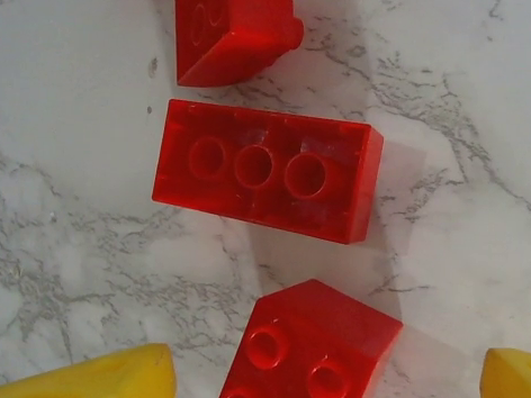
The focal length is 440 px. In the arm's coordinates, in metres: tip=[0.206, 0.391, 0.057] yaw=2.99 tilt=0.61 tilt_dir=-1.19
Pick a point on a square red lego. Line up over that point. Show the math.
Square red lego: at (305, 370)
Where the gripper would land: (333, 366)
Offset right in the image: about -0.007 m
Offset up in the image: about -0.001 m
Image right, in the arm's axes = (cos(yaw), sin(yaw)) = (cos(2.99), sin(2.99)) = (-0.989, 0.151)
Image up, in the arm's axes = (-sin(yaw), cos(yaw)) = (-0.151, -0.989)
Move = offset right * image right + offset up * image up = -0.007 * (-0.989, 0.151) + (-0.001) * (-0.151, -0.989) = (0.007, 0.000) m
Target = tip + move = (0.206, 0.391) + (0.007, 0.000) = (0.213, 0.391) m
Distance to move = sqrt(0.007^2 + 0.000^2) = 0.007 m
Lined up already (within 0.02 m)? 0.007 < 0.02, so yes
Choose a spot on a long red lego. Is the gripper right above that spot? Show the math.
Long red lego: at (264, 169)
Where the gripper would land: (333, 366)
Offset right in the image: about -0.027 m
Offset up in the image: about 0.047 m
Image right, in the arm's axes = (cos(yaw), sin(yaw)) = (cos(2.99), sin(2.99)) = (-0.989, 0.151)
Image up, in the arm's axes = (-sin(yaw), cos(yaw)) = (-0.151, -0.989)
Move = offset right * image right + offset up * image up = -0.027 * (-0.989, 0.151) + 0.047 * (-0.151, -0.989) = (0.020, -0.051) m
Target = tip + move = (0.206, 0.391) + (0.020, -0.051) = (0.226, 0.340) m
Distance to move = sqrt(0.020^2 + (-0.051)^2) = 0.055 m
Lined up (within 0.02 m)? 0.055 >= 0.02, so no
